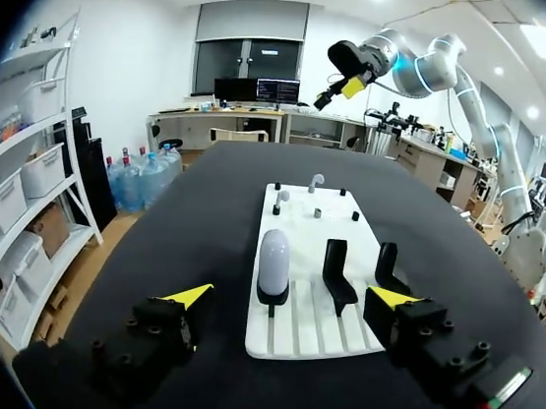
The 3D distance between the spot at pixel (180, 131) and the spot at pixel (126, 206) comes to 1.8 m.
From the camera, the spot at pixel (227, 85) is more distant than the spot at pixel (315, 179) by 2.0 m.
The depth of the spot at pixel (270, 219) is 0.3 m.
Checking the spot at pixel (126, 206) against the spot at pixel (425, 102), the one with less depth is the spot at pixel (126, 206).
Seen from the camera, the spot at pixel (119, 274) lies at a depth of 0.2 m.
In the real scene, the spot at pixel (315, 179) and the spot at pixel (425, 102) are separated by 3.4 m, point to point.
The distance separating the spot at pixel (119, 274) and the spot at pixel (270, 219) is roughly 0.2 m.
